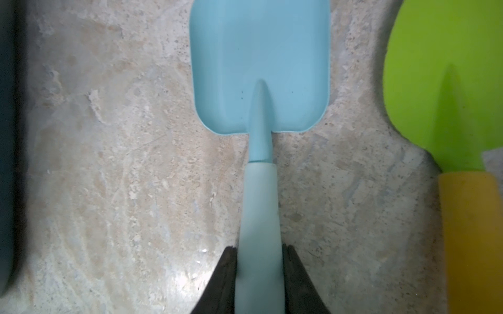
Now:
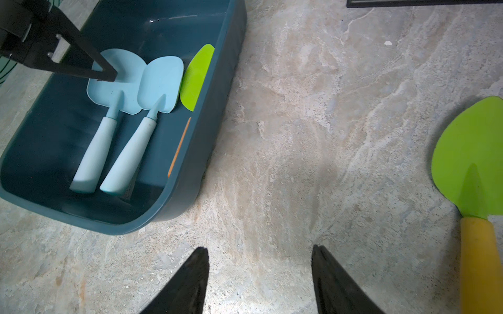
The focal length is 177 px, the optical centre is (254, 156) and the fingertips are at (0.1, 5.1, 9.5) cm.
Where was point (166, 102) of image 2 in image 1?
out of view
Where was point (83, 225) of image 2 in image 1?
out of view
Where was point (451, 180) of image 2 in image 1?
[418, 109]
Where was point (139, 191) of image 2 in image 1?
out of view
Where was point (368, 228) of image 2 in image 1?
[297, 233]
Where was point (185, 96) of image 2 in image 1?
out of view
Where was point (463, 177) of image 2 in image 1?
[436, 97]
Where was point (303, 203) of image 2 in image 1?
[190, 221]
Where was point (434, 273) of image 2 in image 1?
[403, 275]
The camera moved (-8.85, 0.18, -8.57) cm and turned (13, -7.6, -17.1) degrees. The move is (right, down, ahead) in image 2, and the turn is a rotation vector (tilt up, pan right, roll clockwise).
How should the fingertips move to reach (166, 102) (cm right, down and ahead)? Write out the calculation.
Match in image 1: out of view, so can't triangulate
Estimated depth ~ 25.7 cm
Right of the camera ~ -12.8 cm
Down from the camera ~ -7.3 cm
Offset = (right, down, depth) - fingertips = (-12.8, -7.3, 25.7) - (0.1, 5.1, 9.5) = (-12.9, -12.4, 16.2) cm
If I closed now, would that point be between the fingertips? no
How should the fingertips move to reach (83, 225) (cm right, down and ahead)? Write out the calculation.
Match in image 1: out of view, so can't triangulate
Estimated depth ~ 15.0 cm
Right of the camera ~ -14.5 cm
Down from the camera ~ 5.5 cm
Offset = (right, down, depth) - fingertips = (-14.5, 5.5, 15.0) - (0.1, 5.1, 9.5) = (-14.6, 0.4, 5.5) cm
If I closed now, would that point be between the fingertips? no
